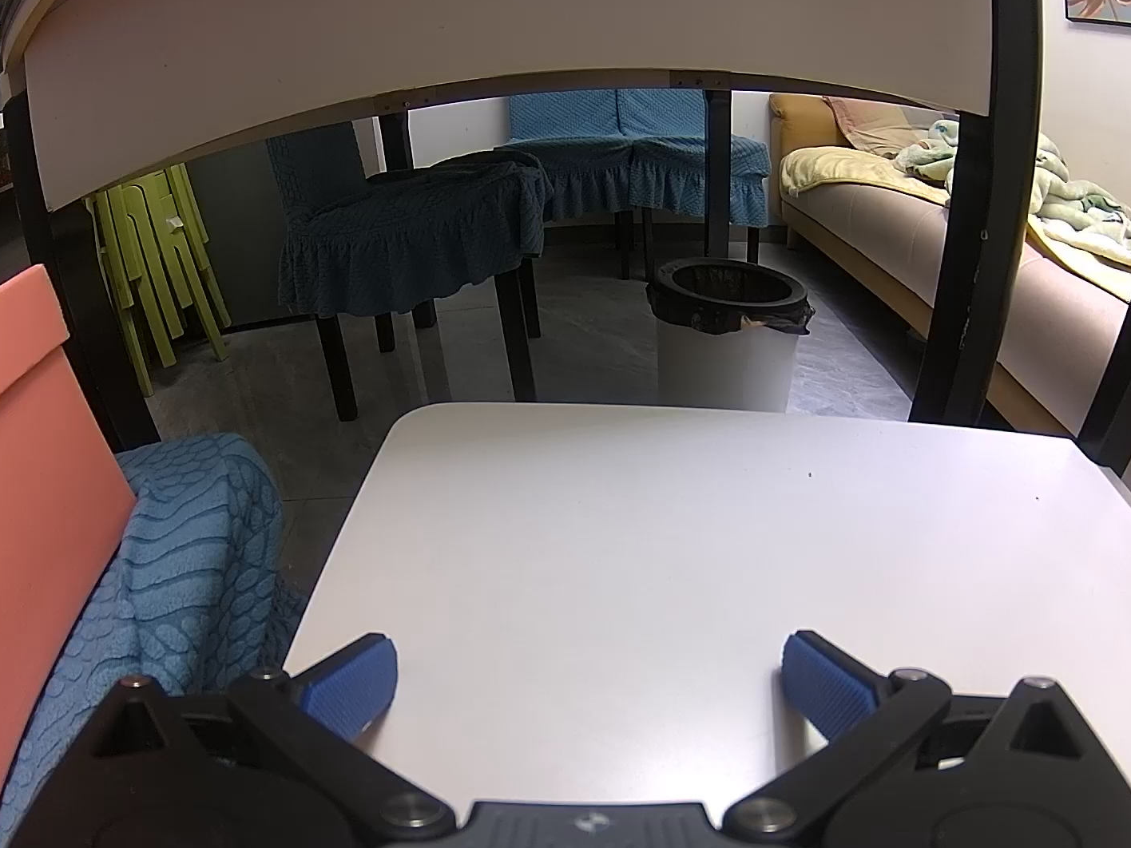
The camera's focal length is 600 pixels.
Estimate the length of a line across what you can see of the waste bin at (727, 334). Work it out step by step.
True size ≈ 19.3 cm
Edge pixels: (657, 330), (798, 338)
Size in pixels = √((798 - 657)² + (338 - 330)²) = 141 px
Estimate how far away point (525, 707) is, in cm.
14.3
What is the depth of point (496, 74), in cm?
26.1
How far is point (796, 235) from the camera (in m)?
1.686
